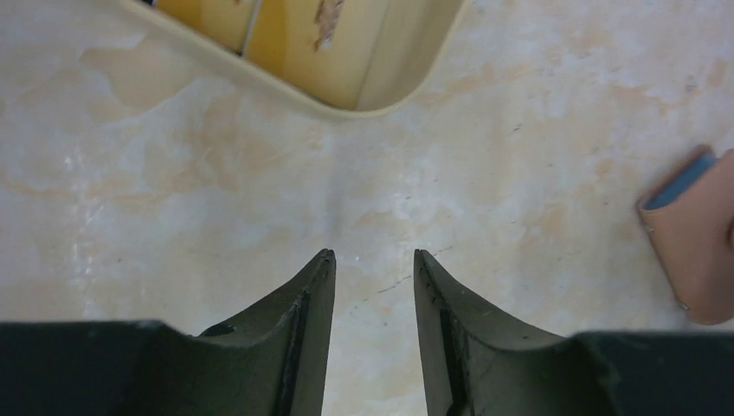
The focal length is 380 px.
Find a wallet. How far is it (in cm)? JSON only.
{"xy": [686, 207], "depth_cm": 23.4}
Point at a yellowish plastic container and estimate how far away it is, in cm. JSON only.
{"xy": [421, 21], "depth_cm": 18.9}
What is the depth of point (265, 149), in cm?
17.6
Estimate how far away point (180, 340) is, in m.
0.036
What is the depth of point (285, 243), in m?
0.186
